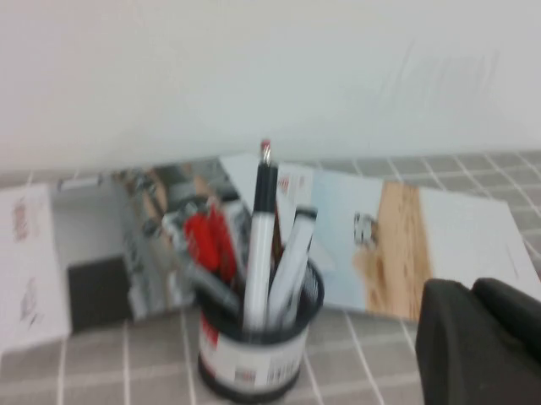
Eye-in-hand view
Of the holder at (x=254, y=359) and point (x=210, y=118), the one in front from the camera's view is the holder at (x=254, y=359).
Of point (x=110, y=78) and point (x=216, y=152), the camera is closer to point (x=110, y=78).
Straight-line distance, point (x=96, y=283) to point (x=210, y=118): 23.8 centimeters.
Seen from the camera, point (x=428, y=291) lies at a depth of 11.1 centimeters.
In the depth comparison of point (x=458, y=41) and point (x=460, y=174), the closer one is point (x=458, y=41).
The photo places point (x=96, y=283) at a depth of 45.1 centimeters.
